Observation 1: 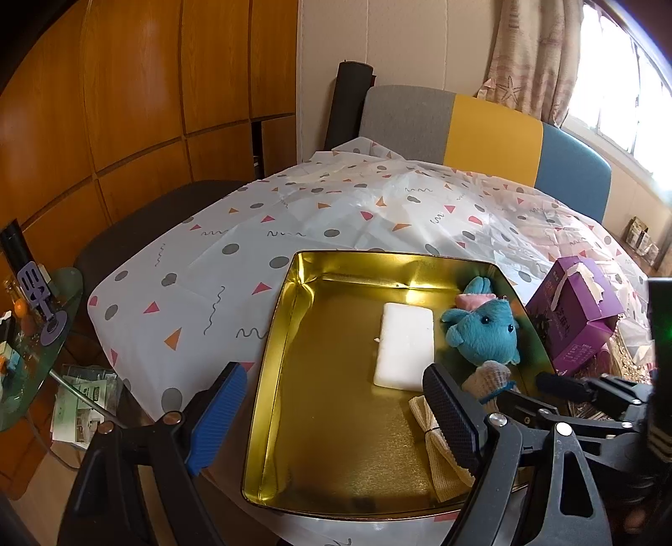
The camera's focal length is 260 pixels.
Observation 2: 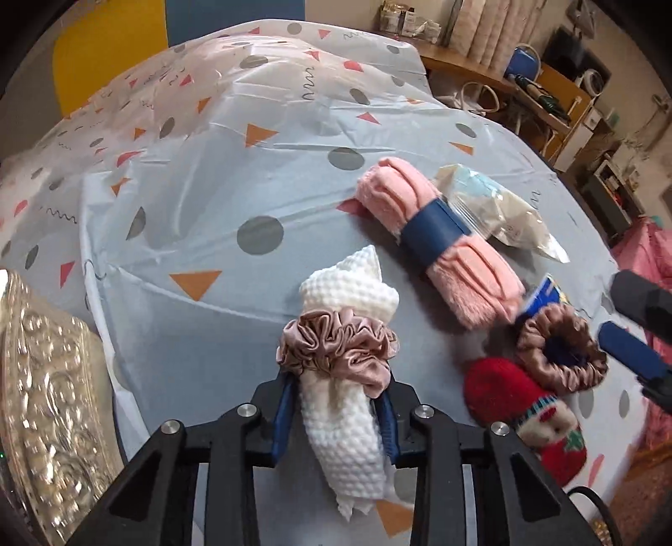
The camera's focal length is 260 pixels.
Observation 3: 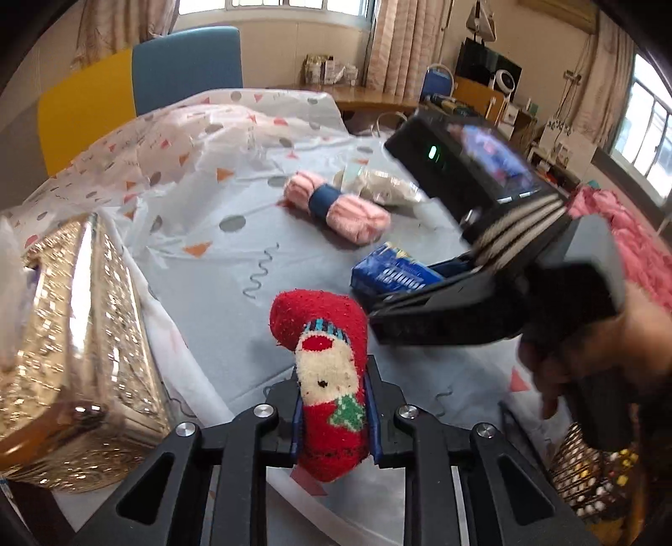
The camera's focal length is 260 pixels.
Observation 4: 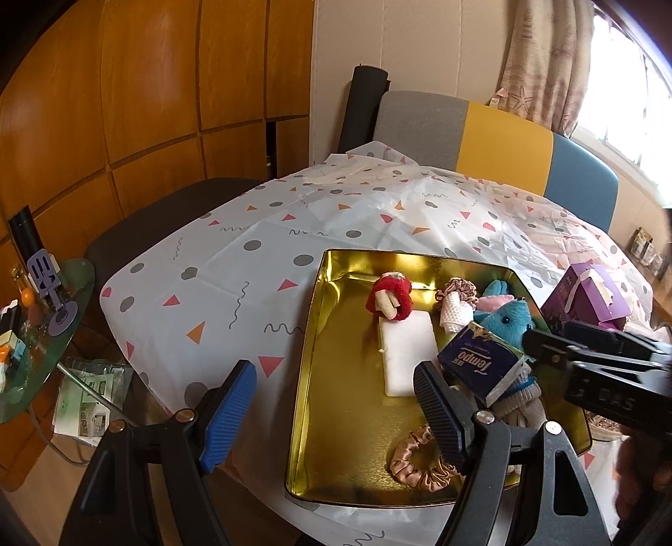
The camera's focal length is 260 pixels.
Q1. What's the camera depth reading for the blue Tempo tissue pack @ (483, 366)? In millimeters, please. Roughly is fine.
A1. 189 mm.

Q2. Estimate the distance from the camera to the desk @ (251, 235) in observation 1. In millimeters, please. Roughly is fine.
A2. 445 mm.

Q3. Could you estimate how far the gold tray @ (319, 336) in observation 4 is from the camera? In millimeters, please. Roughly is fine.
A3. 282 mm.

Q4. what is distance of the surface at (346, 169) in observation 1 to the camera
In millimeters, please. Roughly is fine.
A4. 768 mm.

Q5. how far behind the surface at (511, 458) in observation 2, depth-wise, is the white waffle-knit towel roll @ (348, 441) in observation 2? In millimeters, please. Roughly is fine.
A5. 33 mm.

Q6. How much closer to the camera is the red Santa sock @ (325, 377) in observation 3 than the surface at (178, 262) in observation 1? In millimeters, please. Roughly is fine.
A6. 305 mm.

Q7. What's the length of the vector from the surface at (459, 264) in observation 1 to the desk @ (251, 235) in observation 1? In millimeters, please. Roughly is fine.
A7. 351 mm.

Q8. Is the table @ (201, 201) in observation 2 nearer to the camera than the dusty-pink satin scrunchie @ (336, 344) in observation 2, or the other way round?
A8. The dusty-pink satin scrunchie.

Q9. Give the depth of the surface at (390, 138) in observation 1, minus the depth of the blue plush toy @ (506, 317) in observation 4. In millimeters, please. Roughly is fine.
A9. 669 mm.

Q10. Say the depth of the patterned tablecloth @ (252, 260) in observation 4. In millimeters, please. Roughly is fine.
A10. 391 mm.

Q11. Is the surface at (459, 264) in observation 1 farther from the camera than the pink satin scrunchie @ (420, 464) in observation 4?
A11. Yep.

